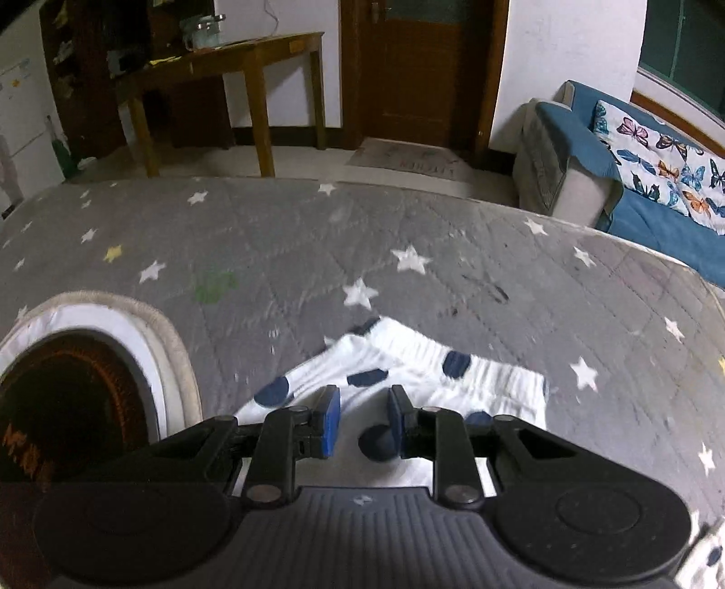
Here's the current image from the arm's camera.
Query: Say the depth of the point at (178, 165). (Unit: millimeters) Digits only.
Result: 1936
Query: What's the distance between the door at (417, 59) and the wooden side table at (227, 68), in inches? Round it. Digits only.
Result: 47
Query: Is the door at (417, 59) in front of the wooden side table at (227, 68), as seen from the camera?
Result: no
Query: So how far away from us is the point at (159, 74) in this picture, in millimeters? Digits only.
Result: 993
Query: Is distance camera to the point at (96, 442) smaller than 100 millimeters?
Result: no
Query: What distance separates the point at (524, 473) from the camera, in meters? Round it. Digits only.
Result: 0.06
